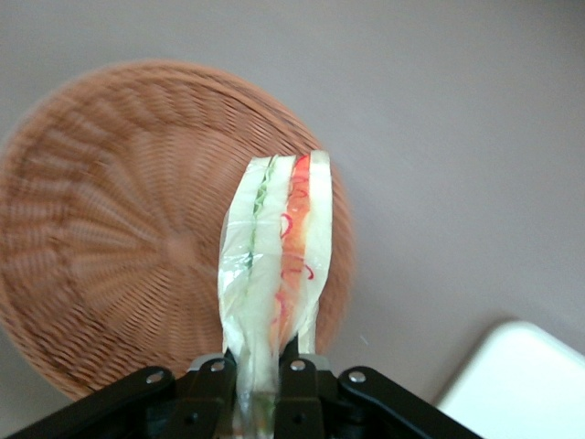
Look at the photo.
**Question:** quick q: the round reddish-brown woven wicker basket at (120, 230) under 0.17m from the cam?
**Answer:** no

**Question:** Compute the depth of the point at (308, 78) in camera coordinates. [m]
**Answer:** The camera is 0.314m from the point at (308, 78).

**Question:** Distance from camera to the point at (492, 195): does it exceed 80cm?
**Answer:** no

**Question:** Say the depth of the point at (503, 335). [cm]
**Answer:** It's 34.0cm away.

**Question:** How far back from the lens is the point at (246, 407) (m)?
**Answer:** The point at (246, 407) sits about 0.123m away.

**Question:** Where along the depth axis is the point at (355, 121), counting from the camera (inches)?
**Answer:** It's roughly 12.6in from the lens.

